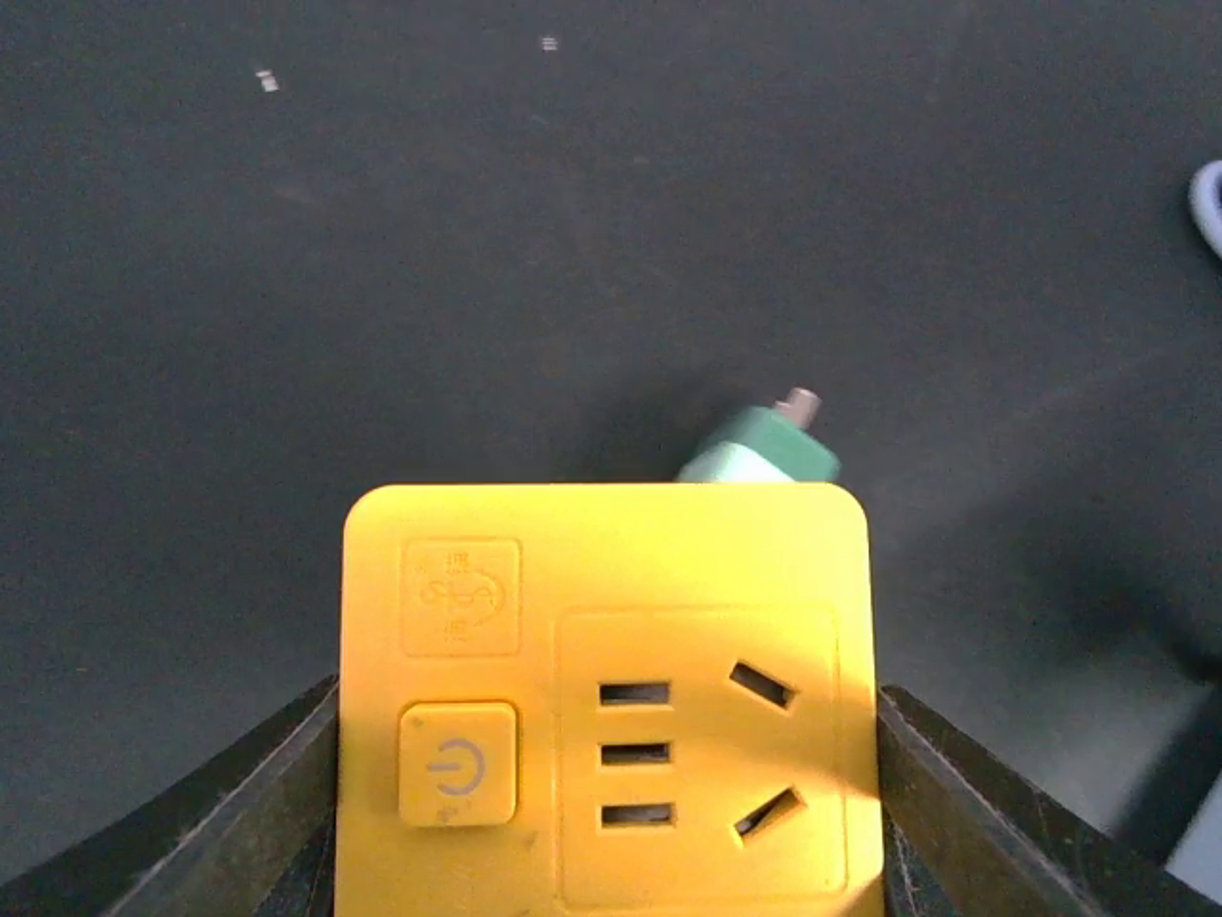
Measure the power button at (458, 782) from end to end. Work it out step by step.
Actual size ≈ 1.3 cm
Endpoints: (458, 703), (458, 826)
Size in the image = 826 - 703 = 123 px
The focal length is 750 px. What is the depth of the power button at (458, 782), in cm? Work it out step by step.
Depth = focal length · actual size / size in the image = 750 · 1.3 / 123 = 7.9 cm
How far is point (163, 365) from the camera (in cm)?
18.9
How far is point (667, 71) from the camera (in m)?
0.24
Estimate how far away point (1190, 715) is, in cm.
23.7
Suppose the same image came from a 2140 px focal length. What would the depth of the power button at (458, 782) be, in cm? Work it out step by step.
Depth = focal length · actual size / size in the image = 2140 · 1.3 / 123 = 22.6 cm
